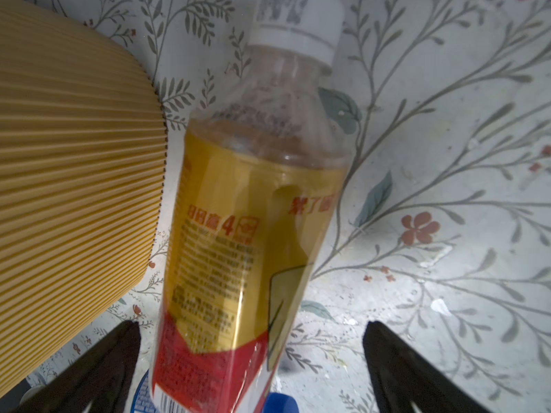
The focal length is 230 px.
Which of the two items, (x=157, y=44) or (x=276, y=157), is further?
(x=157, y=44)

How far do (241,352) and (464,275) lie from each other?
0.345 ft

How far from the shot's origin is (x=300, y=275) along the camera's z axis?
8.6cm

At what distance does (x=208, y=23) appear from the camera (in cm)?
11.9

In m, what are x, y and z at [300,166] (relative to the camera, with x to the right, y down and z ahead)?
(0.007, -0.011, 0.069)

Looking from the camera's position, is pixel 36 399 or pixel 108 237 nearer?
pixel 36 399

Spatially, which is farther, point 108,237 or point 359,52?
point 108,237

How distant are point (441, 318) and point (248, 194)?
119mm

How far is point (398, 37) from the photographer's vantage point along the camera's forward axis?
98mm

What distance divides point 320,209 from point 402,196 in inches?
2.25

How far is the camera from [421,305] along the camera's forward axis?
126mm

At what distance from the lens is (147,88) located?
0.14 metres

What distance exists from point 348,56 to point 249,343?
0.12 m

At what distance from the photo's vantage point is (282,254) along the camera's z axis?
0.08 metres

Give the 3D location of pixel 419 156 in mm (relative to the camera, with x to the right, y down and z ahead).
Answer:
(62, -20, 108)

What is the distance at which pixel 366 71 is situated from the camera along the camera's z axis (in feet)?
0.34

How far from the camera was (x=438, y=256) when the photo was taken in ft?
0.38

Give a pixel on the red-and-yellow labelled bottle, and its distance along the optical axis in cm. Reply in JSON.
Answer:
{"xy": [248, 221], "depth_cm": 7.0}
